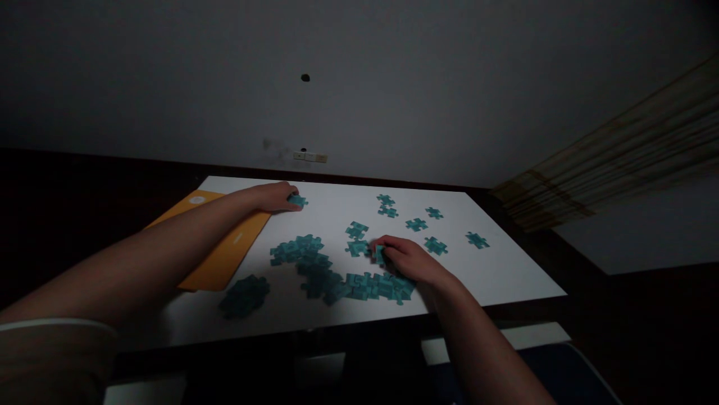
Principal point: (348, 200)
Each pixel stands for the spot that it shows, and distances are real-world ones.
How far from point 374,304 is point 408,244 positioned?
15.6cm

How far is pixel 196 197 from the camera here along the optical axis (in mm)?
361

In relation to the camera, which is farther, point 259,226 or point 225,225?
point 259,226

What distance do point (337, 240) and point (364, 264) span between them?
0.299ft

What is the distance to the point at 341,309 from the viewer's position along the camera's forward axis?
303mm

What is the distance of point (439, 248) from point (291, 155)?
1253 mm

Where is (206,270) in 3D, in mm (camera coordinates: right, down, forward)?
(-232, 152, 283)

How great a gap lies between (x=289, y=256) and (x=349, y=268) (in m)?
0.126

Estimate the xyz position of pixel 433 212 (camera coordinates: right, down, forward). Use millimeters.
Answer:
(275, 51, 557)

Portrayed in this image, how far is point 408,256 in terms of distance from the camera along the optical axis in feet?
1.015

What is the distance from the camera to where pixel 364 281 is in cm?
34.1

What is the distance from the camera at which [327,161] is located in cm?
140.1

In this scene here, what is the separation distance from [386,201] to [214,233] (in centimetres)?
43.5

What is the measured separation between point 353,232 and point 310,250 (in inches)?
4.62

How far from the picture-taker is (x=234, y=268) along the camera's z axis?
0.310 m

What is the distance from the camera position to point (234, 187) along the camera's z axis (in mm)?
475

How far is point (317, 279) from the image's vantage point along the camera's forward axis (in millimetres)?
328

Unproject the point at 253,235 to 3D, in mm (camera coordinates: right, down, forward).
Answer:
(-196, 98, 360)

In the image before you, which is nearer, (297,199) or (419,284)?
(419,284)

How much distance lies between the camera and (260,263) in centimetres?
33.0

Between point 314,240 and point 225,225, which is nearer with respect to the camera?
point 225,225

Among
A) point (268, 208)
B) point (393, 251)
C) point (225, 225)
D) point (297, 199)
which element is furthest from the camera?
point (297, 199)

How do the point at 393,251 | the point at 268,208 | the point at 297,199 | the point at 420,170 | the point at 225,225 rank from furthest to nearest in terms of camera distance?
the point at 420,170, the point at 297,199, the point at 268,208, the point at 393,251, the point at 225,225
